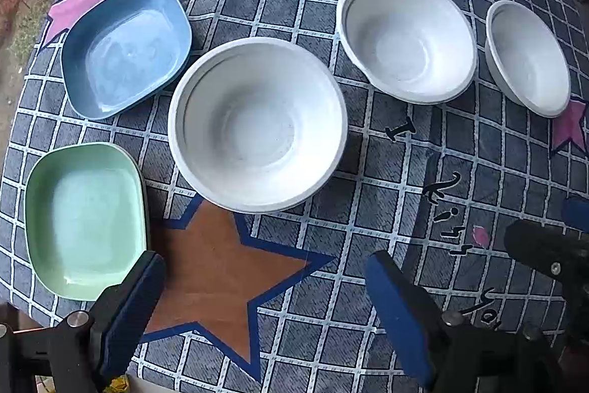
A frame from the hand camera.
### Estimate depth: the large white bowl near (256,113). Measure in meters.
about 0.259 m

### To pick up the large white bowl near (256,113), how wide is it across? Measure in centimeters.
about 12.9 cm

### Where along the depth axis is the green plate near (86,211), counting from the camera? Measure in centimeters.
about 25.9 cm

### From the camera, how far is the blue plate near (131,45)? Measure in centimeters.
about 27.8 cm

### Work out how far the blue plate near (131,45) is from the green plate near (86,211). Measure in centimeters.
about 17.3 cm

